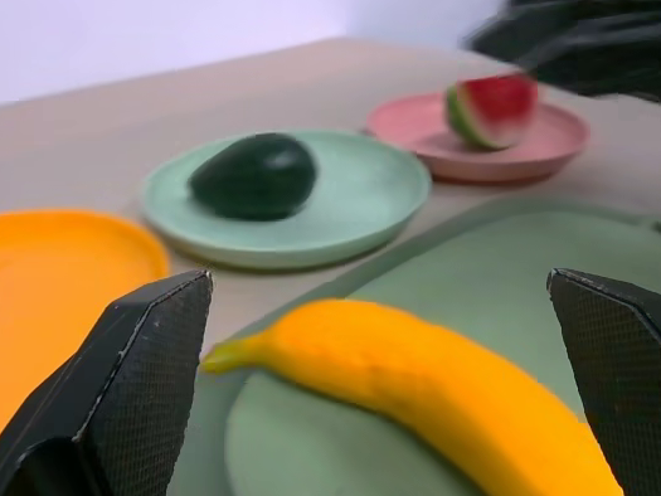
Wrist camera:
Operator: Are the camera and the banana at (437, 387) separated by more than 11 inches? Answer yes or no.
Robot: no
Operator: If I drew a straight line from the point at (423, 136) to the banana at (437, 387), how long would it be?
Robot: approximately 12.5 inches
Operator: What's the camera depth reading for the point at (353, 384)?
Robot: approximately 7.4 inches
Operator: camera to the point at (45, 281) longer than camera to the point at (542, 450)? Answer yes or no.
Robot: yes
